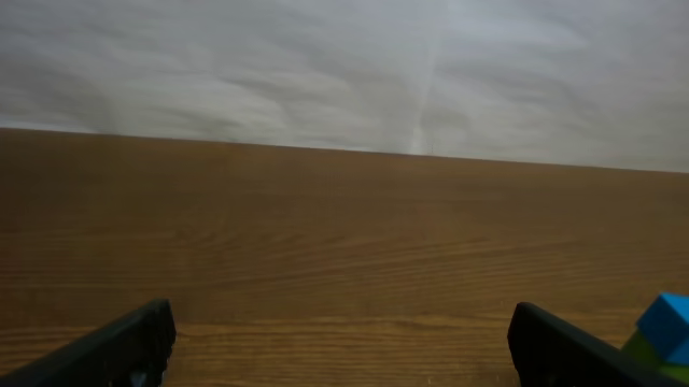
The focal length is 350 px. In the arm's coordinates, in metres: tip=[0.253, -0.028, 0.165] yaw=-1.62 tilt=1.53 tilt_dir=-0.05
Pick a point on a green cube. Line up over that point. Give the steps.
Green cube: at (649, 350)
Where the gripper would land: below the picture
Error right in the picture ≈ 0.201 m
Error up in the picture ≈ 0.077 m
Picture right, in the arm's axes = (cos(yaw), sin(yaw)) = (cos(-1.62), sin(-1.62)) = (-0.049, -0.999)
Picture up, in the arm's axes = (-sin(yaw), cos(yaw)) = (0.999, -0.049)
Move = error right × picture right + error up × picture up = 0.201 × (-0.049, -0.999) + 0.077 × (0.999, -0.049) = (0.067, -0.205) m
Goal = tip + move = (0.253, -0.028) + (0.067, -0.205) = (0.320, -0.233) m
Length of the move = √(0.067² + (-0.205)²) = 0.216 m
Lined up already (within 0.02 m)? 0.216 ≥ 0.02, so no
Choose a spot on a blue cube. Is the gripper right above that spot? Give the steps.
Blue cube: at (670, 321)
Where the gripper would land: below the picture
Error right in the picture ≈ 0.201 m
Error up in the picture ≈ 0.079 m
Picture right, in the arm's axes = (cos(yaw), sin(yaw)) = (cos(-1.62), sin(-1.62)) = (-0.049, -0.999)
Picture up, in the arm's axes = (-sin(yaw), cos(yaw)) = (0.999, -0.049)
Move = error right × picture right + error up × picture up = 0.201 × (-0.049, -0.999) + 0.079 × (0.999, -0.049) = (0.069, -0.205) m
Goal = tip + move = (0.253, -0.028) + (0.069, -0.205) = (0.322, -0.233) m
Length of the move = √(0.069² + (-0.205)²) = 0.216 m
Lined up (within 0.02 m)? 0.216 ≥ 0.02, so no
